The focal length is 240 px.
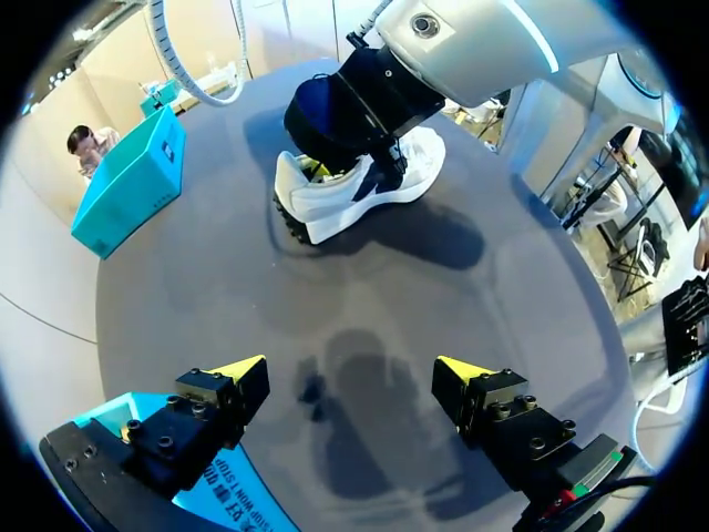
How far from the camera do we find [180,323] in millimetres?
274

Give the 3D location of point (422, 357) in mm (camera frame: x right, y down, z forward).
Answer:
(81, 99, 249)

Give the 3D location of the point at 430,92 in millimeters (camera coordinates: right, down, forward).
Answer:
(52, -118, 115)

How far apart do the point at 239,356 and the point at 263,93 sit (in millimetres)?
792

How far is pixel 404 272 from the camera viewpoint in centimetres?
29.4

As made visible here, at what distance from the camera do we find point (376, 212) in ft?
1.095

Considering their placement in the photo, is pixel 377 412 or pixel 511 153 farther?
pixel 511 153

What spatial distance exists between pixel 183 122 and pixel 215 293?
801 millimetres

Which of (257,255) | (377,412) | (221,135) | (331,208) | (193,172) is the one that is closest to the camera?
(377,412)

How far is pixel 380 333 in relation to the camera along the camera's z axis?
0.263 m

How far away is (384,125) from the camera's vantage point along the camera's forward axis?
0.145 meters

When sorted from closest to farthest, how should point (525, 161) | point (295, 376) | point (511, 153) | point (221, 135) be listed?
point (295, 376), point (221, 135), point (525, 161), point (511, 153)

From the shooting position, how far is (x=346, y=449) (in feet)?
0.682

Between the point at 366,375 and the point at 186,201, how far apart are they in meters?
0.459

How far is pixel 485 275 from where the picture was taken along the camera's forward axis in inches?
11.26

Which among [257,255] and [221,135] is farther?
[221,135]

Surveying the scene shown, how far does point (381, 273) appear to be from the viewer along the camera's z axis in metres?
0.294

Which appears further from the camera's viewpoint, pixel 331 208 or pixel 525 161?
pixel 525 161

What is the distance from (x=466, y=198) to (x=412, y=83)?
273mm

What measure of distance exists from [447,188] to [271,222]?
0.287 meters

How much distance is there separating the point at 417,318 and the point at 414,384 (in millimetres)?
78

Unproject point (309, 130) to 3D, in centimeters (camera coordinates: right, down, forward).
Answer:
(-2.8, -9.2, 13.1)

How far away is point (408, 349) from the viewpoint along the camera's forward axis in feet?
0.832
